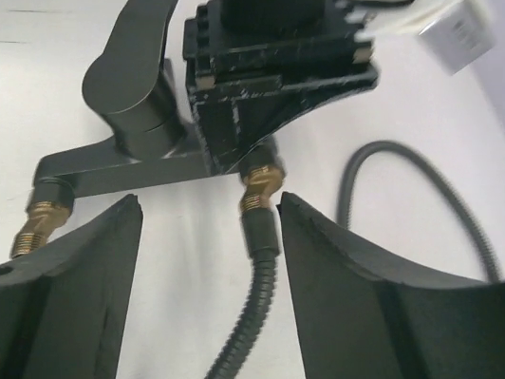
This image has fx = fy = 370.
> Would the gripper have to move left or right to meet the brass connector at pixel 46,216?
left
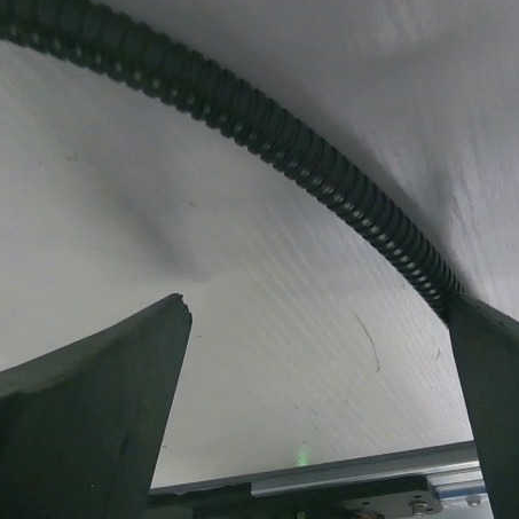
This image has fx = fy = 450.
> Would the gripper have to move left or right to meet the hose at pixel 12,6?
left
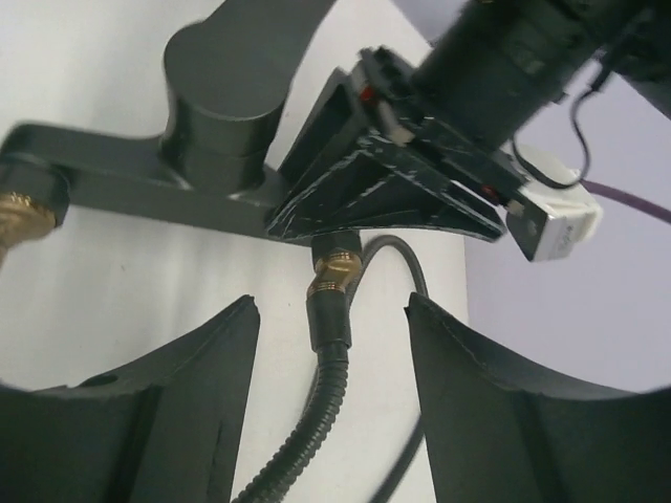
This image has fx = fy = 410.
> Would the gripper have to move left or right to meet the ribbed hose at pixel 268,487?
left
